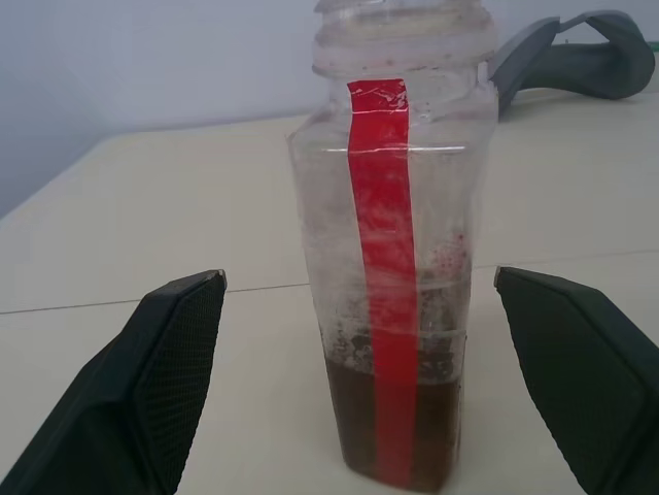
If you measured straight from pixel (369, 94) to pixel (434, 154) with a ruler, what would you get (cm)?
2.0cm
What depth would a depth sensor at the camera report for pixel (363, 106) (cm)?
8.9cm
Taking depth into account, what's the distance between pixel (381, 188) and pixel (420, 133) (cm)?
1.4cm
